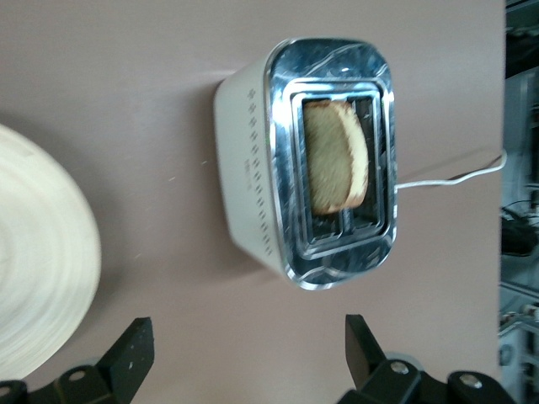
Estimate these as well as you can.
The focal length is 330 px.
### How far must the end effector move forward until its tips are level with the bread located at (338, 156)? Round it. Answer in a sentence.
The approach-axis offset between the TCP and the bread located at (338, 156) is 14 centimeters.

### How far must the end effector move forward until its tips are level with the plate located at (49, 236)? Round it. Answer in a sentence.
The approach-axis offset between the TCP and the plate located at (49, 236) is 18 centimeters.

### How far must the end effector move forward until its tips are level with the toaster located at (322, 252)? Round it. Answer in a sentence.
The approach-axis offset between the TCP and the toaster located at (322, 252) is 16 centimeters.

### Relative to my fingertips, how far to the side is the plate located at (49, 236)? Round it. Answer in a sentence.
The sideways correction needed to align the end effector with the plate located at (49, 236) is 22 centimeters left.

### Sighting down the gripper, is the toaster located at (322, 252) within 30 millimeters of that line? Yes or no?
no

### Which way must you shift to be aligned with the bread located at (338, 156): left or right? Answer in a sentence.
Relative to the end effector, the bread located at (338, 156) falls on the right.

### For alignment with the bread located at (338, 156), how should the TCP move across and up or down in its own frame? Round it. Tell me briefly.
You'd move 7 centimeters right and 9 centimeters up.

